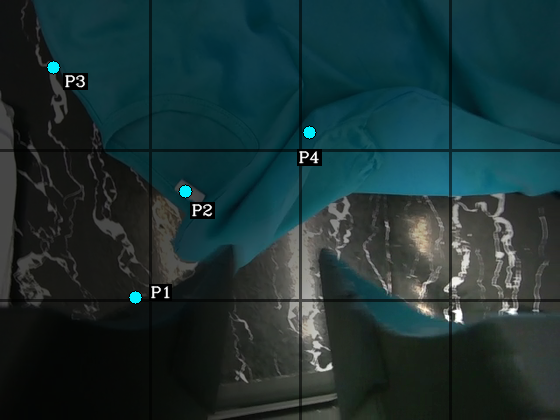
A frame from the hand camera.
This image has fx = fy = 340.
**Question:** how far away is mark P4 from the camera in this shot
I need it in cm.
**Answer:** roughly 29.4 centimetres

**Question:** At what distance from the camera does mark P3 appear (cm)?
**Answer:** roughly 29.7 centimetres

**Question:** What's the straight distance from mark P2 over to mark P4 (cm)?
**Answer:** roughly 12.3 centimetres

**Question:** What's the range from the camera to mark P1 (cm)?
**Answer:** roughly 32.8 centimetres

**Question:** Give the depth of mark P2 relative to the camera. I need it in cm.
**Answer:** roughly 31.2 centimetres

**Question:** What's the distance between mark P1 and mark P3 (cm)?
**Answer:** roughly 22.0 centimetres

